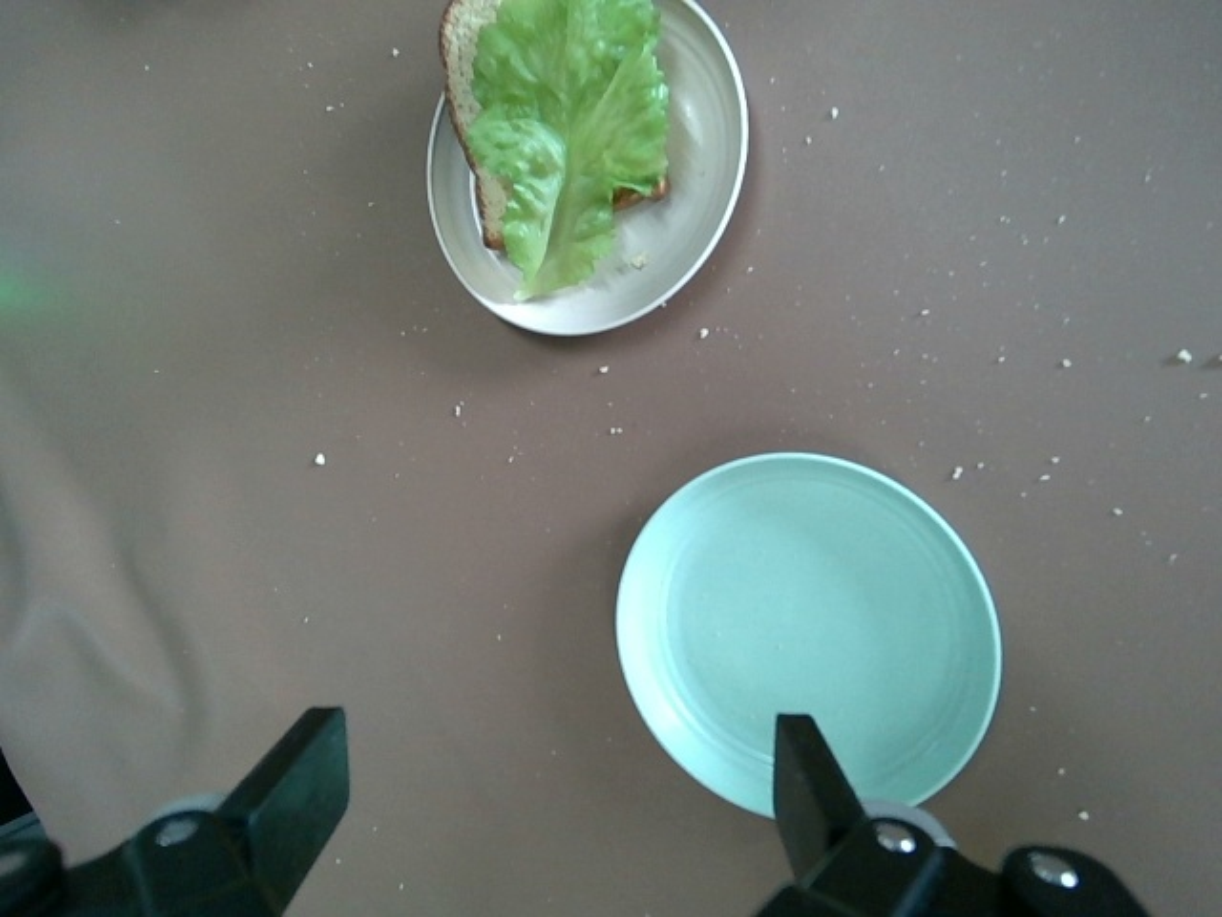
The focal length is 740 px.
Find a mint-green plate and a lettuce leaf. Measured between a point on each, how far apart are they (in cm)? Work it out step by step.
Mint-green plate: at (795, 583), depth ≈ 40.3 cm
Lettuce leaf: at (569, 86), depth ≈ 39.8 cm
Difference across the image ≈ 29.6 cm
Depth difference = 40.3 - 39.8 = 0.5 cm
Straight-line distance = √(difference across the image² + depth difference²) = √(29.6² + 0.5²) = 29.6 cm
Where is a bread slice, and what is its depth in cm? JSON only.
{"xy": [489, 191], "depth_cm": 43.5}
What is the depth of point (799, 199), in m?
0.393
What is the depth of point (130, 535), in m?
0.625
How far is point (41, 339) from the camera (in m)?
0.652
